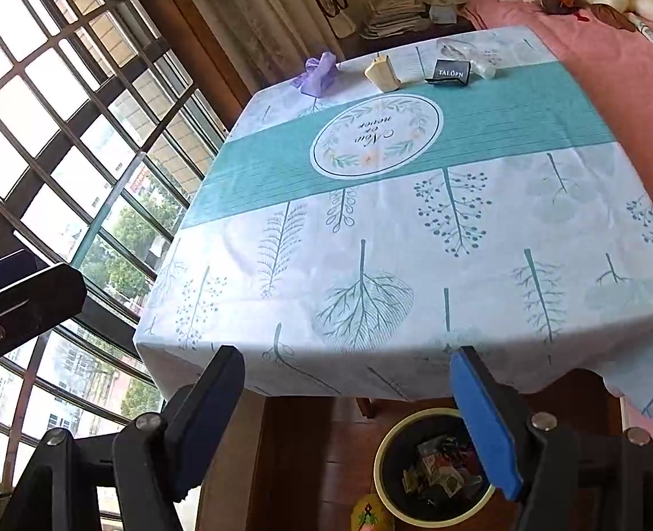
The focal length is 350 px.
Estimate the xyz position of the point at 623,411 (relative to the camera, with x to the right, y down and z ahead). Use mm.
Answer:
(503, 261, 405)

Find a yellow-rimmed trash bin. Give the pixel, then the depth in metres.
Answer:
[433, 468], 0.681 metres

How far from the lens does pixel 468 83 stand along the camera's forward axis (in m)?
0.47

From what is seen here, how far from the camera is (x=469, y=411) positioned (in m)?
0.09

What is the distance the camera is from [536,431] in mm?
67

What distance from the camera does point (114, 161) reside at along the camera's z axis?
2.324 ft

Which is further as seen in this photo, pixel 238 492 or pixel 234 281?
pixel 238 492

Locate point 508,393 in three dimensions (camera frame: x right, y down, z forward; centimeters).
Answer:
(5.0, 3.7, 8.5)

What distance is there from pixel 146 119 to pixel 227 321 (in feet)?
2.33

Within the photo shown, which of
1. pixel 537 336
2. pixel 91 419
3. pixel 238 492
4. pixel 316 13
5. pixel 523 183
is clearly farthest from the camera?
pixel 316 13

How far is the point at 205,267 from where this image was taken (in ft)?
1.54

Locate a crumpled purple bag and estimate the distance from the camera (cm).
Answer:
(319, 73), 59.4 cm

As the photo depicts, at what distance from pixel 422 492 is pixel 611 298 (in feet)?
2.14

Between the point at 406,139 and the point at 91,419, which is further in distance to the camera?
the point at 91,419

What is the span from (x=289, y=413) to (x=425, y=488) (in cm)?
47.7

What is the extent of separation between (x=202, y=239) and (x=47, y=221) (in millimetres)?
381

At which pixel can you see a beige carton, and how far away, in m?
(384, 73), 0.510 m

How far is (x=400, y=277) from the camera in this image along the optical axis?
0.33 m

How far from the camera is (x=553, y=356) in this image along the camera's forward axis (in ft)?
0.82

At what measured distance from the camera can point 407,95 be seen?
0.51 metres

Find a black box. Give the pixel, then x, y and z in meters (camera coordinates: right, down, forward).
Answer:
(451, 73), at (0.194, -0.302, 0.474)
